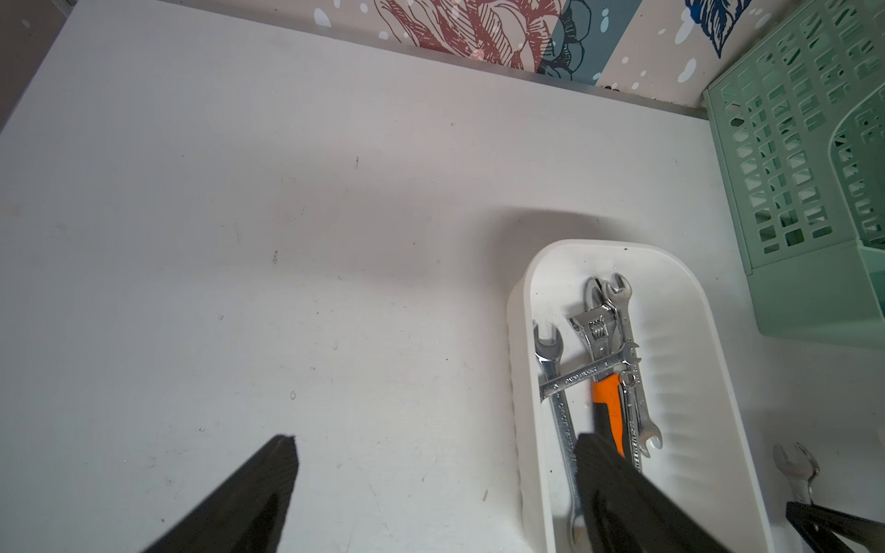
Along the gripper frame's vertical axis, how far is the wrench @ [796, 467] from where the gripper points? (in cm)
Down by 20.8 cm.
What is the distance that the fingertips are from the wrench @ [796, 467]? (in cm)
Roughly 42.5 cm.
